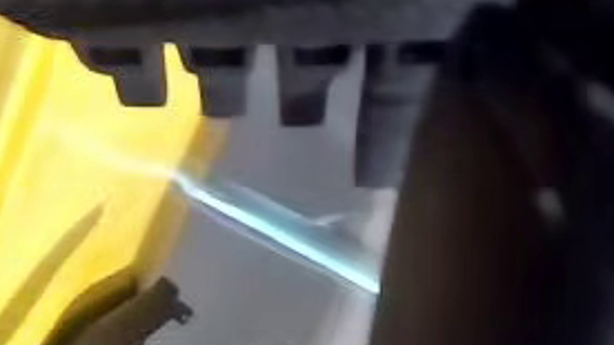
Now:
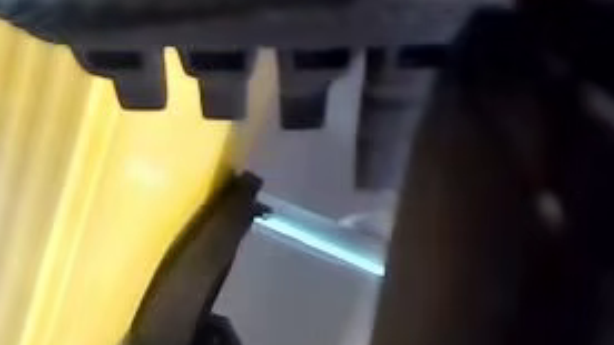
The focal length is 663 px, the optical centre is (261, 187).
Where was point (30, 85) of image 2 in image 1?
out of view
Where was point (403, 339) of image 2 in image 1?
on the gripper
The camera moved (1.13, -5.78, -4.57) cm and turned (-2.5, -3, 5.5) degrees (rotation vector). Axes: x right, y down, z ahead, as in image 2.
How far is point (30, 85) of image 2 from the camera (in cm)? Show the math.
Match in image 1: out of view, so can't triangulate
Depth ≈ 21.7 cm
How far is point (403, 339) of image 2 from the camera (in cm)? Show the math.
Match in image 1: it moves with the camera, so can't triangulate
Depth ≈ 6.1 cm
